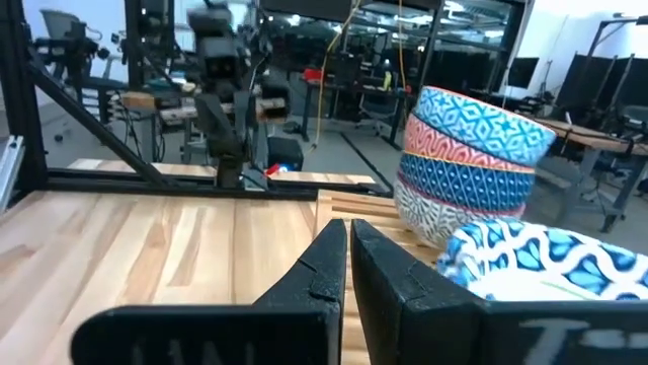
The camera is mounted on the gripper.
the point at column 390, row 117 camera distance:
5066 mm
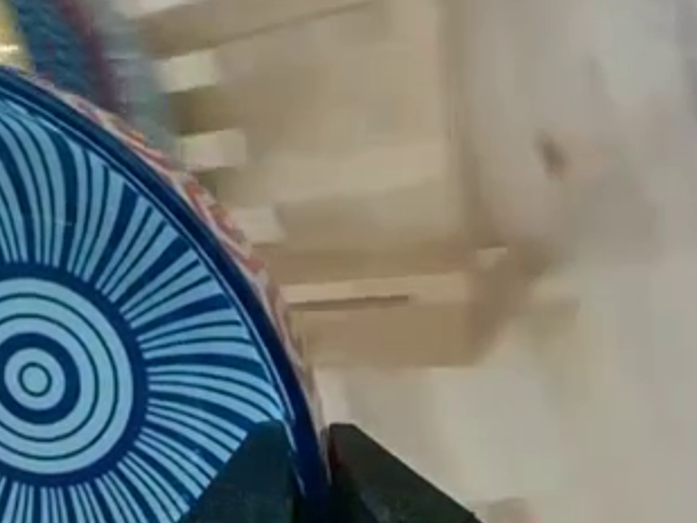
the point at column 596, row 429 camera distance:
376 mm
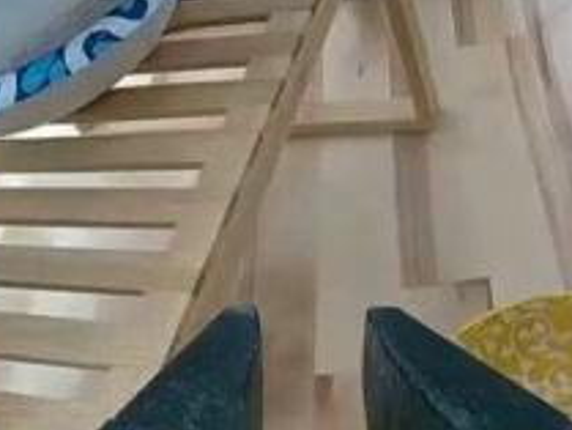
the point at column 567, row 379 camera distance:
367 mm
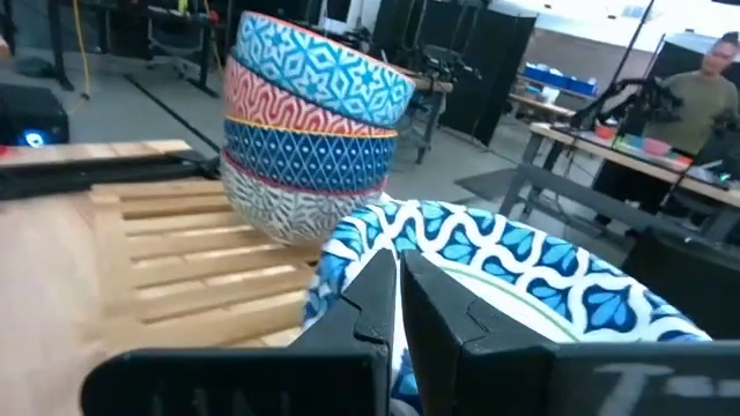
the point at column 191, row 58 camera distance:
4387 mm
